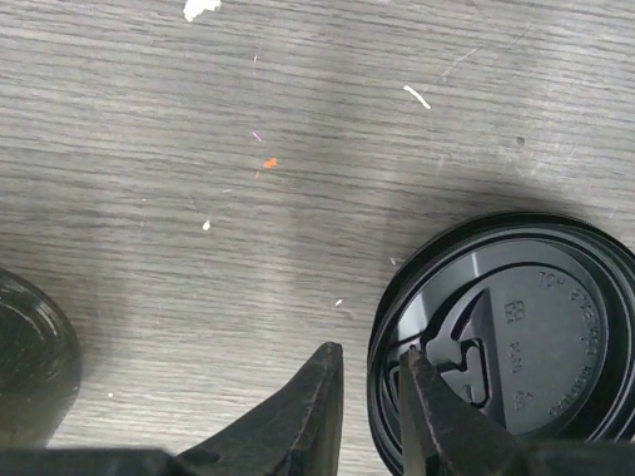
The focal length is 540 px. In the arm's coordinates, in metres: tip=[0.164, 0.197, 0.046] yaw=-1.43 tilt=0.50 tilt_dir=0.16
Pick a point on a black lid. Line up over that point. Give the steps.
Black lid: at (525, 301)
Where the gripper would land: (370, 349)
Gap right in the picture ≈ 0.046 m
Gap up in the picture ≈ 0.012 m
Picture right, in the arm's axes = (cos(yaw), sin(yaw)) = (cos(-1.43), sin(-1.43)) = (0.140, -0.990)
Picture up, in the arm's axes = (-sin(yaw), cos(yaw)) = (0.990, 0.140)
Move = gap right × picture right + gap up × picture up = 0.046 × (0.140, -0.990) + 0.012 × (0.990, 0.140) = (0.018, -0.044) m
Goal = tip + move = (0.164, 0.197) + (0.018, -0.044) = (0.182, 0.153) m
Distance to move = √(0.018² + (-0.044)²) = 0.048 m
Lined up already (within 0.02 m)? 0.048 ≥ 0.02, so no
